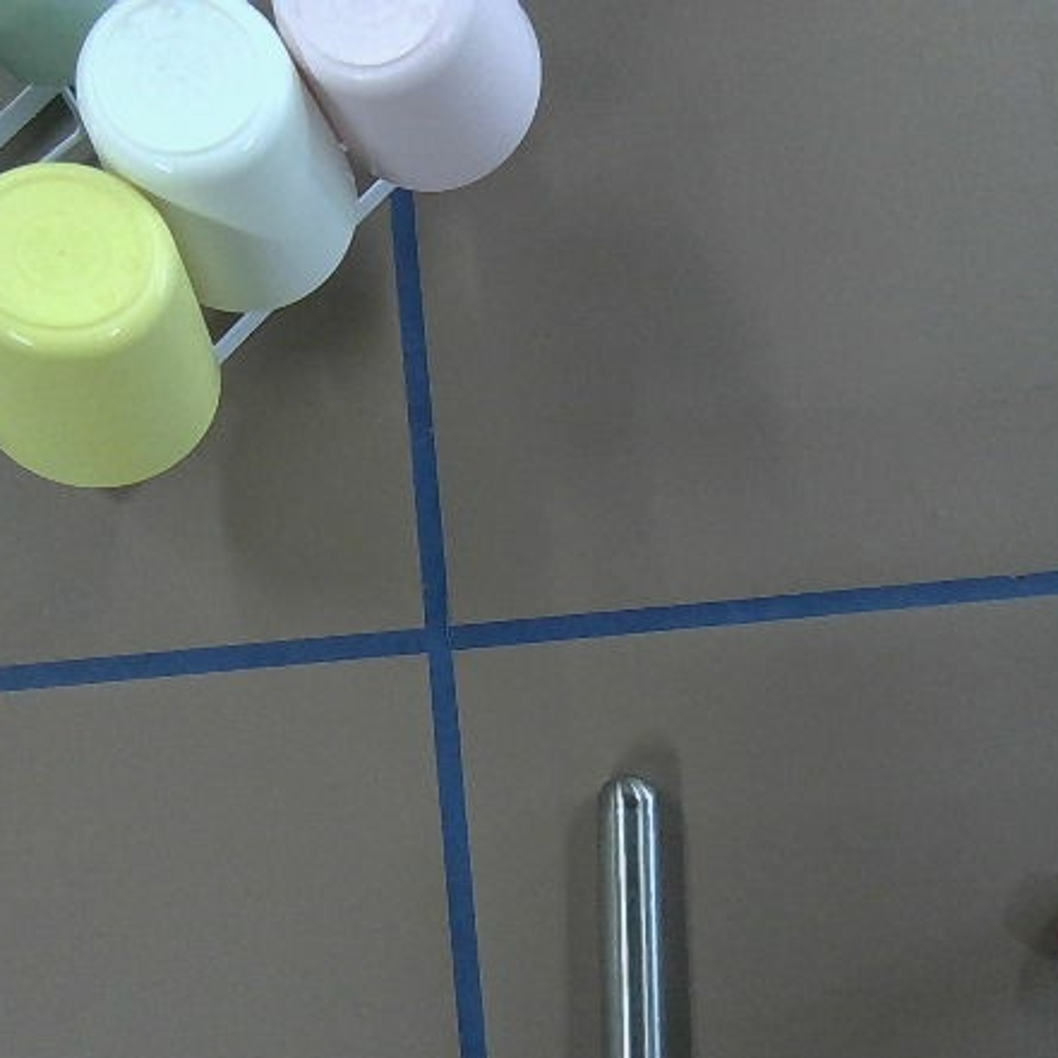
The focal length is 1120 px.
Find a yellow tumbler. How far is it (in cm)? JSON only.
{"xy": [87, 349], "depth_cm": 29.3}
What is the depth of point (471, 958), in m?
0.429
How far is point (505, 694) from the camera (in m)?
0.439
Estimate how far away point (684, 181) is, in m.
0.463
